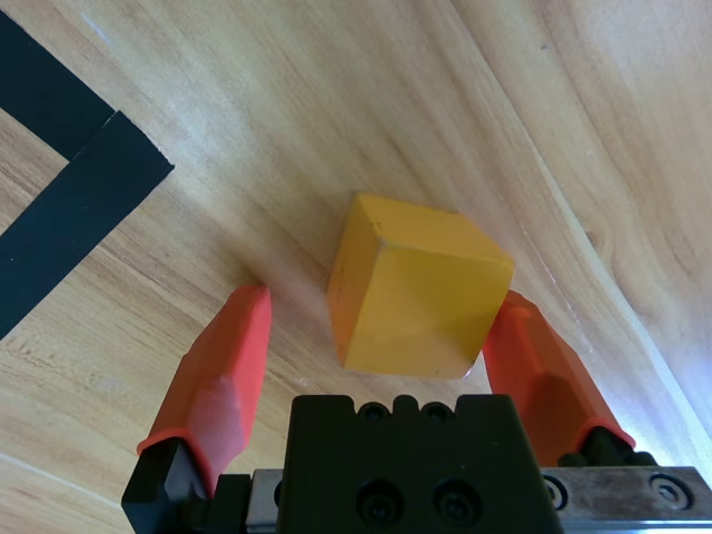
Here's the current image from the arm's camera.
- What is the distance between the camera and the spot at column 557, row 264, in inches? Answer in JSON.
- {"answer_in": 6.4}
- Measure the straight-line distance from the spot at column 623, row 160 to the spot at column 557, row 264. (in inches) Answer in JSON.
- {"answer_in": 1.6}
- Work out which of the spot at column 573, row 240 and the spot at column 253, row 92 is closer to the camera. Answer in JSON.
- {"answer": "spot at column 253, row 92"}
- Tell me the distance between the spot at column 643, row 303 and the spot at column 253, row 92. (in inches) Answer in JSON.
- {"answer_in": 6.8}
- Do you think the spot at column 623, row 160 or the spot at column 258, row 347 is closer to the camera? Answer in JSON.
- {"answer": "spot at column 258, row 347"}
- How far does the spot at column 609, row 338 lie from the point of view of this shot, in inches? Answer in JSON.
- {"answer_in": 7.3}
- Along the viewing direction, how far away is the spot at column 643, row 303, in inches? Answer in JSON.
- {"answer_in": 7.1}
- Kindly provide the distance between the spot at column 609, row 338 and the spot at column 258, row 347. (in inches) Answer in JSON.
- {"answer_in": 5.9}
